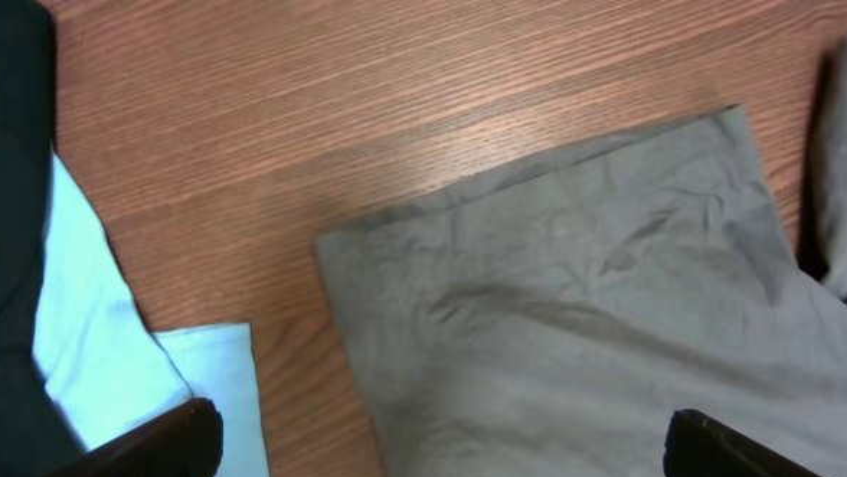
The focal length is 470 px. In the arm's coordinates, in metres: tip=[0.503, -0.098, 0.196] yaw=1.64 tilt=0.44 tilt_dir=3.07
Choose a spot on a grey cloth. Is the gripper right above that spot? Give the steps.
Grey cloth: at (575, 297)
Spot straight below the gripper: (423, 308)
Gap right in the image ≈ 0.098 m
Gap up in the image ≈ 0.007 m
Image right, in the arm's axes = (cos(yaw), sin(yaw)) = (cos(1.64), sin(1.64)) = (-0.069, 0.998)
Image up, in the arm's axes = (-sin(yaw), cos(yaw)) = (-0.998, -0.069)
Move = gap right · image right + gap up · image up = 0.098 · (-0.069, 0.998) + 0.007 · (-0.998, -0.069) = (-0.014, 0.097) m
New position = tip + move = (0.503, -0.098) + (-0.014, 0.097) = (0.489, -0.001) m
Distance to move = √((-0.014)² + 0.097²) = 0.098 m
Lined up (within 0.02 m)? 0.098 ≥ 0.02, so no
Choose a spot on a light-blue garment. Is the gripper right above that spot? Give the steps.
Light-blue garment: at (123, 373)
Spot straight below the gripper: (423, 308)
Gap right in the image ≈ -0.180 m
Gap up in the image ≈ -0.040 m
Image right, in the arm's axes = (cos(yaw), sin(yaw)) = (cos(1.64), sin(1.64)) = (-0.069, 0.998)
Image up, in the arm's axes = (-sin(yaw), cos(yaw)) = (-0.998, -0.069)
Move = gap right · image right + gap up · image up = -0.180 · (-0.069, 0.998) + (-0.040) · (-0.998, -0.069) = (0.052, -0.177) m
New position = tip + move = (0.503, -0.098) + (0.052, -0.177) = (0.555, -0.275) m
Distance to move = √(0.052² + (-0.177)²) = 0.184 m
Lined up (within 0.02 m)? 0.184 ≥ 0.02, so no
